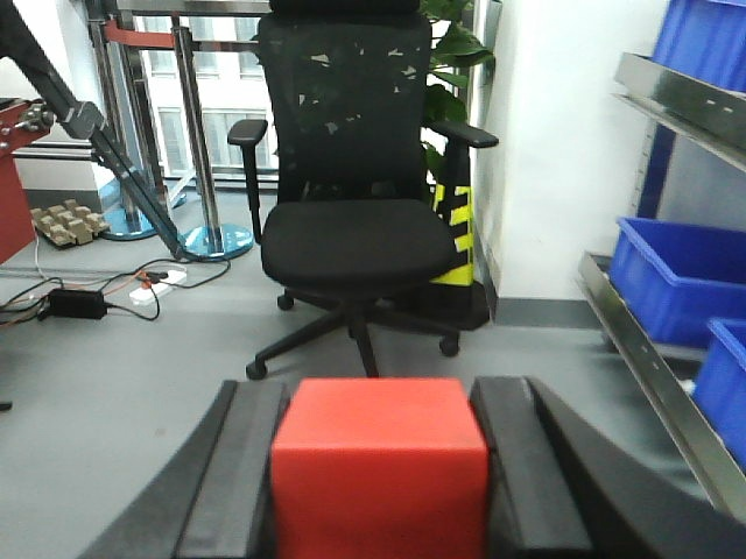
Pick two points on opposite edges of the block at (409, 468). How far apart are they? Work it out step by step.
Physical size ≈ 3.2 cm
Edge pixels: (272, 468), (487, 468)
Apparent size = 487 − 272 = 215 px
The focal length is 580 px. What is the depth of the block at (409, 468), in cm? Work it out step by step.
Distance from the camera = focal length × physical size ÷ apparent size = 580 × 3.2 ÷ 215 = 8.6 cm
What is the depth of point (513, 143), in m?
1.662
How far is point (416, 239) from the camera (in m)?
1.451
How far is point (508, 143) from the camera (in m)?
1.689
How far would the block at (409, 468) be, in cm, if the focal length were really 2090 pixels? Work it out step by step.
Distance from the camera = focal length × physical size ÷ apparent size = 2090 × 3.2 ÷ 215 = 31.1 cm
